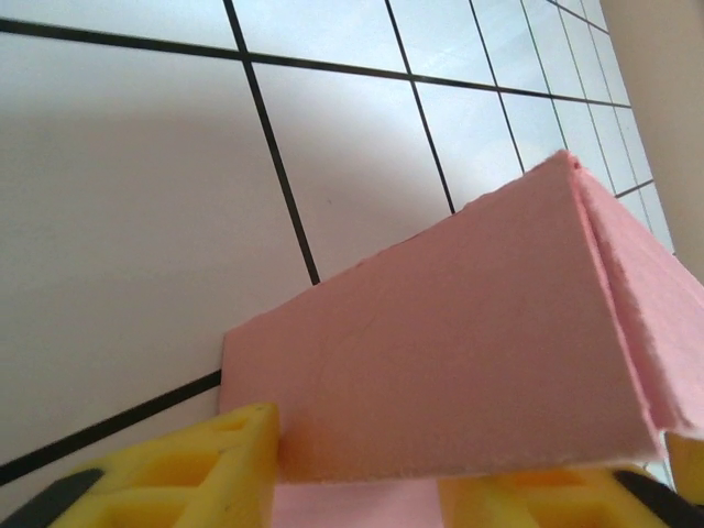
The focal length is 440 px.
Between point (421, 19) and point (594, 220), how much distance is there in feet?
0.729

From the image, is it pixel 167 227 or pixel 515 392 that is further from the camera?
pixel 167 227

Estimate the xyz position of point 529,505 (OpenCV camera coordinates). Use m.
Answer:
(0.024, 0.032, 0.057)

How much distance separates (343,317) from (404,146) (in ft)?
0.440

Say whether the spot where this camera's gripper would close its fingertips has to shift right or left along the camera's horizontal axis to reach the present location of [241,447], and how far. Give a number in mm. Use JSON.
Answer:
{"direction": "left", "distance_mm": 19}

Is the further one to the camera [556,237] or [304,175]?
[304,175]

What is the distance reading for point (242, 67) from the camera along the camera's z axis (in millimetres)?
151

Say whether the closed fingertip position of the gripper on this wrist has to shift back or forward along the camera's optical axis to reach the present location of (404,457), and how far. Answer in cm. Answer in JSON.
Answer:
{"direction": "back", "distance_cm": 2.3}

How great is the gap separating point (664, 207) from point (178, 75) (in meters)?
0.673

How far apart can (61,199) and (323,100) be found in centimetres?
10.5

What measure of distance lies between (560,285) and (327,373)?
48mm

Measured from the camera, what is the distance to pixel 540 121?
33.3cm

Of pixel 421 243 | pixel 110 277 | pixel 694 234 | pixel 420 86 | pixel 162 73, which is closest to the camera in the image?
pixel 421 243

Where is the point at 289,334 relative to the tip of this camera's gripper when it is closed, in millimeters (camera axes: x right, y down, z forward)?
(-16, -18, 10)

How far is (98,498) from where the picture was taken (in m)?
0.058

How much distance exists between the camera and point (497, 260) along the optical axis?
0.070 meters

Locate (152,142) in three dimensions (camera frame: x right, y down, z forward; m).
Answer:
(-0.057, -0.036, 0.124)

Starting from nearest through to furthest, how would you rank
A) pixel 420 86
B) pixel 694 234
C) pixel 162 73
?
pixel 162 73 → pixel 420 86 → pixel 694 234

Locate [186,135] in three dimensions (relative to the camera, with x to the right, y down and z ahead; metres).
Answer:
(-0.050, -0.040, 0.132)

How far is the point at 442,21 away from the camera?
0.258m

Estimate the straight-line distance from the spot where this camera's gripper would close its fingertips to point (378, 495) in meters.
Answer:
0.071

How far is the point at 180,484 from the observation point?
0.242 ft

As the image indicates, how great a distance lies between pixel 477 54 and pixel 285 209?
0.206 meters

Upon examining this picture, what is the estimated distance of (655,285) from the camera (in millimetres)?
68

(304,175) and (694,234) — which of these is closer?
(304,175)

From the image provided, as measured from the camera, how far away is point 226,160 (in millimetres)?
139

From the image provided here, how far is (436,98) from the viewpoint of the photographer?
0.234 meters
